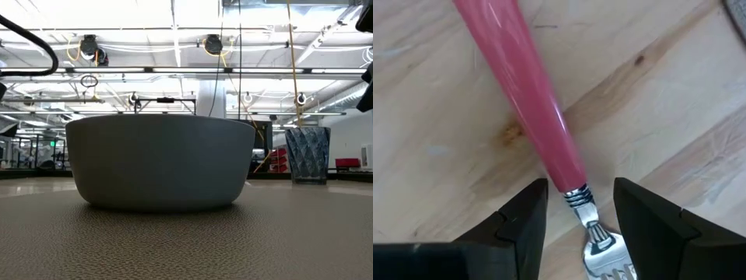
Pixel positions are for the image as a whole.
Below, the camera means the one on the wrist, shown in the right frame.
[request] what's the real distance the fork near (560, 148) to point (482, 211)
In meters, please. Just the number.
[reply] 0.041
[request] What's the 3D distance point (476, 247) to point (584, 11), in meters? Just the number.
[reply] 0.071
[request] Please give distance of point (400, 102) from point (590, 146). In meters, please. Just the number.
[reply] 0.067
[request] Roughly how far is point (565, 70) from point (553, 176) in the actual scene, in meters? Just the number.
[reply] 0.037
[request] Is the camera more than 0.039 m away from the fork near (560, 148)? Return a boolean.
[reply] true
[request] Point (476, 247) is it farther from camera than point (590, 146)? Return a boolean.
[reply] false
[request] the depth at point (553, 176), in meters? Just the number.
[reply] 0.090
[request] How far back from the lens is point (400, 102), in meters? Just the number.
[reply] 0.082
